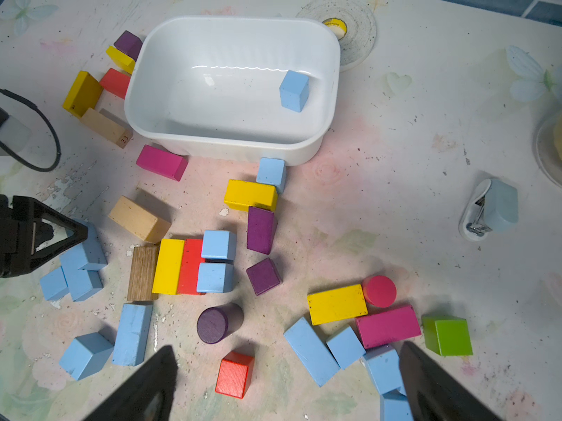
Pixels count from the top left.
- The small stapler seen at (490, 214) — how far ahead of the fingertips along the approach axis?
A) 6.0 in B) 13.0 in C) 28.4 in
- A
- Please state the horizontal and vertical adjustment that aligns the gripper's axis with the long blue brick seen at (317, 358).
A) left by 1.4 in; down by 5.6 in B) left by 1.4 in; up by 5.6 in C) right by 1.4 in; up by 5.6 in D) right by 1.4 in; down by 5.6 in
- D
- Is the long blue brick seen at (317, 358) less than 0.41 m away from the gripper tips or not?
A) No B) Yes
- B
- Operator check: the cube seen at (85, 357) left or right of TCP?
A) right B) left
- B
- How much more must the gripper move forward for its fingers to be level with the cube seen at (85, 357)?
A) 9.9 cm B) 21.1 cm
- A
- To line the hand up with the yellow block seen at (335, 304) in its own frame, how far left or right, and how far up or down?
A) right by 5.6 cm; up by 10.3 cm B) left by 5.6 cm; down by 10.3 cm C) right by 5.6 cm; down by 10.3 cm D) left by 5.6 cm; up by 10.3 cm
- C
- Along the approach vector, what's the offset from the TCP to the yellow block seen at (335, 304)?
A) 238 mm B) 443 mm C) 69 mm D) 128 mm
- D
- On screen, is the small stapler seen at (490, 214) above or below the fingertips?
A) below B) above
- B
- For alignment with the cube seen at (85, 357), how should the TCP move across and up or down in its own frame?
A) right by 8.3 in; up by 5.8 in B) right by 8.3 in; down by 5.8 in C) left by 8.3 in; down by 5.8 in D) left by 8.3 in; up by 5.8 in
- C
